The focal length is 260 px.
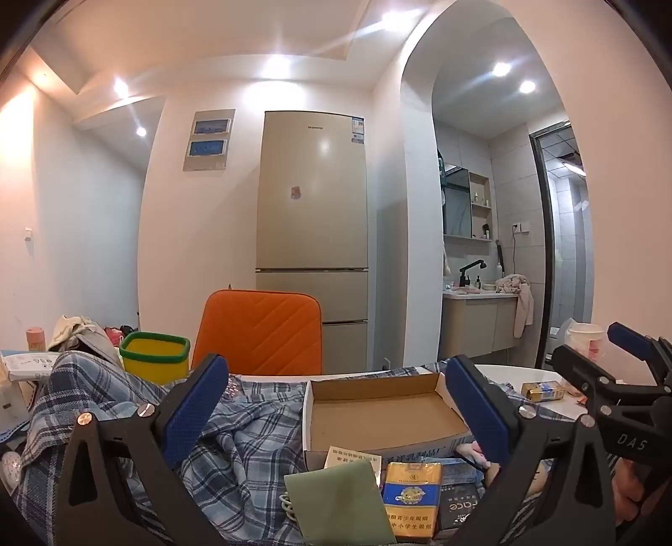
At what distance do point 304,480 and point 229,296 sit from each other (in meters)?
0.57

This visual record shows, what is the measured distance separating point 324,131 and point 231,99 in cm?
100.2

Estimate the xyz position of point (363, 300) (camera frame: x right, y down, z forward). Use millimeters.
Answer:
(136, 93, 1216)

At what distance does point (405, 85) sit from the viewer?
125.7cm

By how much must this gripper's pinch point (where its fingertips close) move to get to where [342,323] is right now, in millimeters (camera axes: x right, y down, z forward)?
(39, 165, 1066)

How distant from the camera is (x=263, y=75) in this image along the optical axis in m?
1.48

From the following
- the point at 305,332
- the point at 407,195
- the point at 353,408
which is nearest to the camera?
the point at 353,408

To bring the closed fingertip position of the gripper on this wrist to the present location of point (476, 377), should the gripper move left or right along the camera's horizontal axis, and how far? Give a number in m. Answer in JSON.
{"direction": "right", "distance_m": 0.054}

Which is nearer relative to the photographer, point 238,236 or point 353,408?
point 353,408

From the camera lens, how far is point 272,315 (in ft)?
2.05

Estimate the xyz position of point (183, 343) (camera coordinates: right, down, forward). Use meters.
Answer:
(-0.298, 0.124, 0.435)

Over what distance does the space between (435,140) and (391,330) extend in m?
1.22

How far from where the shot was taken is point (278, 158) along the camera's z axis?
1102 millimetres

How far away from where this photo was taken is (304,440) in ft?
0.82

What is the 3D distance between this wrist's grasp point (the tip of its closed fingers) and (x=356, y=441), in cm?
25.1

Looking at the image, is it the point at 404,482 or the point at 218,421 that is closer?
the point at 404,482

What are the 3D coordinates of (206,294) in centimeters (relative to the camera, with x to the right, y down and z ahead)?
(-83.0, 8.9, 151.9)

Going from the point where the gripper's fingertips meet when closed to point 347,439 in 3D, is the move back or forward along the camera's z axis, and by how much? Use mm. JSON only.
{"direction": "forward", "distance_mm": 175}

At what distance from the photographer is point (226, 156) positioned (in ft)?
4.93

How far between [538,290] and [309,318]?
1.91 m

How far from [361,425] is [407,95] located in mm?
1750

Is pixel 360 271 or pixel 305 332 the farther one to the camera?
pixel 360 271

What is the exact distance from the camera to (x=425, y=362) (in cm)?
139.4

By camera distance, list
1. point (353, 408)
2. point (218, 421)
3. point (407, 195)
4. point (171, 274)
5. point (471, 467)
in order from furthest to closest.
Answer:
point (171, 274)
point (407, 195)
point (353, 408)
point (218, 421)
point (471, 467)

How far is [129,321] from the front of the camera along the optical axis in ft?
8.03

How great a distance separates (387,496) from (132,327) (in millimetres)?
3500

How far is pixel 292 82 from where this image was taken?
1562 mm
